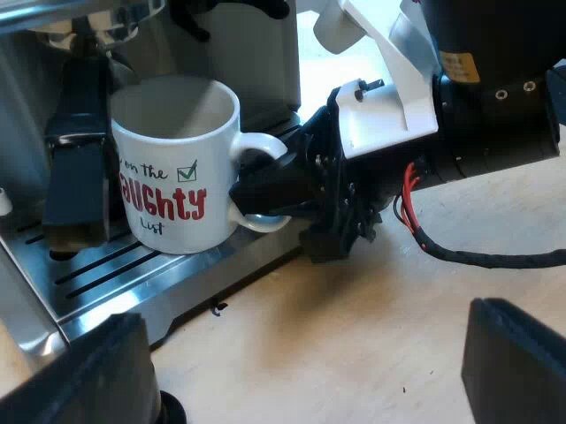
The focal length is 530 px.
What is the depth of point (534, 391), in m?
0.09
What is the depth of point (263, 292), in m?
0.42
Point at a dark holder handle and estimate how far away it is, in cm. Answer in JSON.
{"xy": [74, 168], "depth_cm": 20.7}
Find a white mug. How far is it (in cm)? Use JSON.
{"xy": [177, 168], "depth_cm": 31.4}
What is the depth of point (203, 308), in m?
0.40
